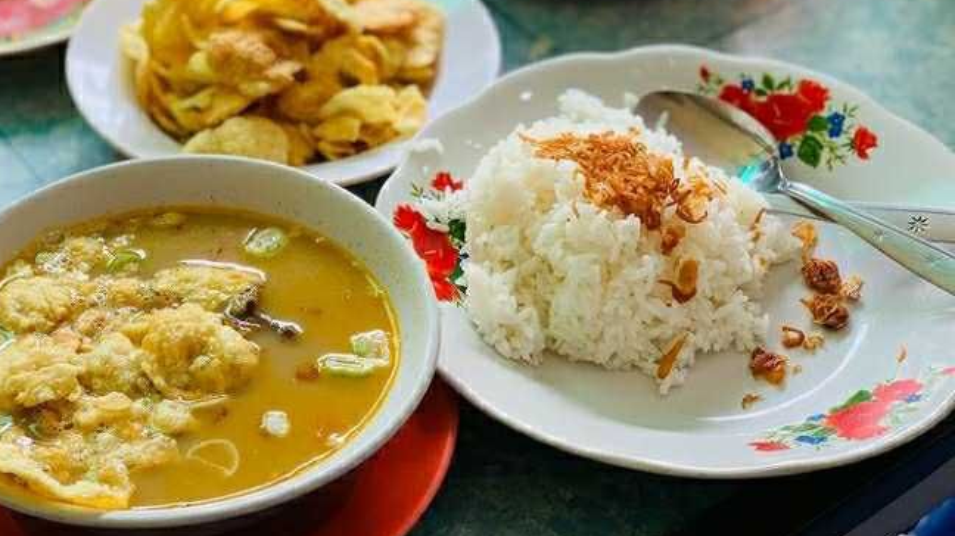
Please estimate how far point [792, 242] lies from the yellow curry broth at pixel [280, 360]. Measure in metres.

0.201 m

I'd like the distance from the camera to the chopped green onion at pixel [348, 364]. Measure in metres.

0.670 m

Please report the distance between the lens and the plate of fried cracker at pixel [282, 52]. Measure in metres.

0.820 m

Depth to the yellow curry broth, please. Measure in metres.

0.671 m

which is deeper the white ceramic plate rim at pixel [323, 170] or point [849, 22]

point [849, 22]

What distance is point [792, 242] from the camera at? Measure in metres.

0.750 m

what depth is point [392, 16] at
Measure in metres.

0.851 m

